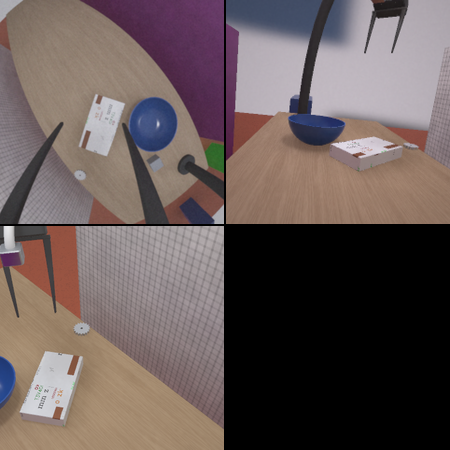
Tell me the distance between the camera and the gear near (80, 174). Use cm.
The gear near (80, 174) appears at a camera distance of 34.0 centimeters.
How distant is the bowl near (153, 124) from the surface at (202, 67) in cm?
The Euclidean distance from the surface at (202, 67) to the bowl near (153, 124) measures 36.8 centimeters.
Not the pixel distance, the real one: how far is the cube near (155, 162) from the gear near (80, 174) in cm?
From the cube near (155, 162) to the gear near (80, 174) it is 26.5 centimeters.
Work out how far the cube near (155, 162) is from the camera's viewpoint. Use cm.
The cube near (155, 162) is at a depth of 31.8 centimeters.
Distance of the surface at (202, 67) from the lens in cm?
The estimated depth of the surface at (202, 67) from the camera is 35.4 centimeters.
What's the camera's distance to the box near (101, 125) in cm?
Seen from the camera, the box near (101, 125) lies at a depth of 32.9 centimeters.
